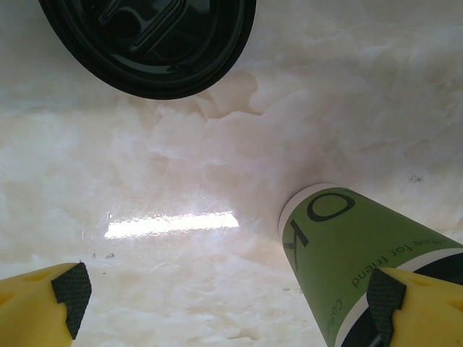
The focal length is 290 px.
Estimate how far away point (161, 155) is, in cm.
17.3
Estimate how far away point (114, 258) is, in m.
0.19
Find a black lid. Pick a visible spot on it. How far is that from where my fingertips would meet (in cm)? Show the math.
Where the fingertips would meet: at (229, 279), depth ~ 9.4 cm
Black lid: at (152, 48), depth ~ 13.7 cm
Forward = object depth - fingertip depth = 13.7 - 9.4 = 4.3 cm
Right of the fingertips ~ -3.7 cm
Down from the fingertips ~ -9.6 cm
Total distance = sqrt(forward**2 + right**2 + down**2) = sqrt(4.3**2 + (-3.7)**2 + (-9.6)**2) = 11.2 cm
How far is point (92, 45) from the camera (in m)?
0.11
